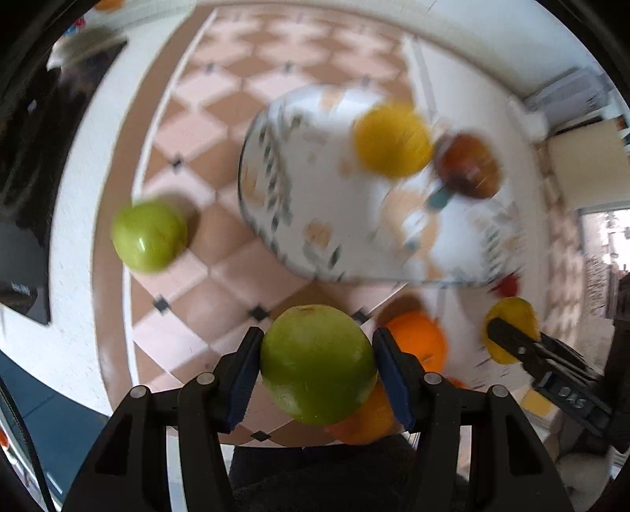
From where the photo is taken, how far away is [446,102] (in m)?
0.219

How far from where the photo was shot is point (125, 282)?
0.525 feet

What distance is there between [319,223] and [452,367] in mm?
206

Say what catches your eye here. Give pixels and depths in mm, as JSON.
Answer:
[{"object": "patterned plate", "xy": [276, 189], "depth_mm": 172}, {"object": "orange", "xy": [419, 343], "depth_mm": 158}, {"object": "green apple", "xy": [318, 364], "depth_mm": 89}, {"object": "desk", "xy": [221, 130], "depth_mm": 174}, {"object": "reddish-brown apple", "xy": [469, 166], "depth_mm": 152}]

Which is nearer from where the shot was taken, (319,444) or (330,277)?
(330,277)

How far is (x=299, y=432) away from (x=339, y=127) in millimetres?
277

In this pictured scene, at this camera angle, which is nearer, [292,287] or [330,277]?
[330,277]

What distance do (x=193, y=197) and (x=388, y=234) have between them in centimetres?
16.4

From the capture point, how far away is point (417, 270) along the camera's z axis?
184 millimetres

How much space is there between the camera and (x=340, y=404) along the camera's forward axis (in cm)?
8.8

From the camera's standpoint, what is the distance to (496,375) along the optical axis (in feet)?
0.765

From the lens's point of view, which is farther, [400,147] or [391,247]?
[391,247]

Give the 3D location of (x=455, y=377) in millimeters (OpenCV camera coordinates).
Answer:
(155, 123, 218)

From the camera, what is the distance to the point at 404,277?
175 millimetres

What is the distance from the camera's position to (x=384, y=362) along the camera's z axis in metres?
0.093

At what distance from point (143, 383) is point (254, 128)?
0.239 metres

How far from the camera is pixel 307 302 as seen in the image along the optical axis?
0.621 ft

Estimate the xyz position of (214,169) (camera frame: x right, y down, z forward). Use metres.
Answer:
(-0.085, -0.081, 0.174)
